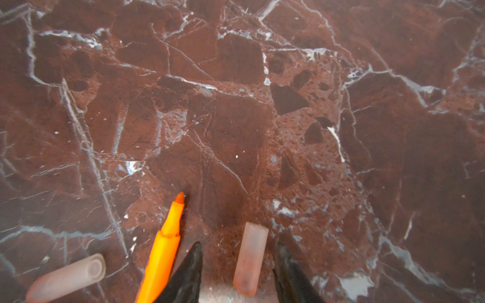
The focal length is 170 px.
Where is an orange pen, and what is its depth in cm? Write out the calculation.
Location: (167, 239)
Edge pixels: (153, 245), (176, 252)
Size in pixels = √((176 - 153)² + (252 - 245)²) = 24 px
True size ≈ 1.5 cm
Distance = focal length · true size / size in pixels = 170 · 1.5 / 24 = 10.6 cm
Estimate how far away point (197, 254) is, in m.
0.083
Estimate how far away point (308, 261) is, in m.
0.116
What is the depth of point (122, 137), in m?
0.131
